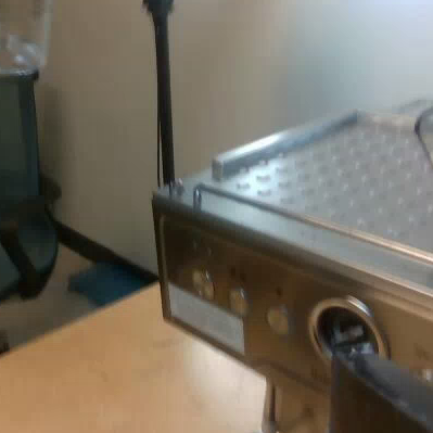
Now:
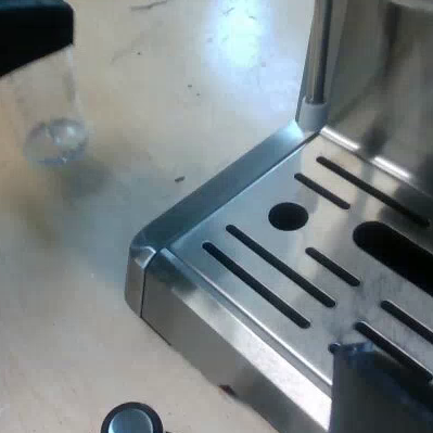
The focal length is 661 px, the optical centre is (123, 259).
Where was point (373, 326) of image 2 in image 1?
out of view
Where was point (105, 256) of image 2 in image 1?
out of view
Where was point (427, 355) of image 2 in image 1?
out of view
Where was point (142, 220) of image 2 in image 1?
out of view
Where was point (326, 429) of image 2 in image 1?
out of view
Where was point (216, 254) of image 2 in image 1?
out of view
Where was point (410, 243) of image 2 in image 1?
out of view
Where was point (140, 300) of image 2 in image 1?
out of view
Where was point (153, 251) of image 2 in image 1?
out of view
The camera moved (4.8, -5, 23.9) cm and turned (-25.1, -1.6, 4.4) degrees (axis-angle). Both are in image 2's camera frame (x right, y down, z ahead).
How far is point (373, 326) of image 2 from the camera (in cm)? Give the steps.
In image 1: out of view, so can't triangulate
Depth by eye ≈ 28.2 cm
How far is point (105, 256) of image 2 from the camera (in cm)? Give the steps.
In image 1: out of view, so can't triangulate
Depth by eye ≈ 40.3 cm
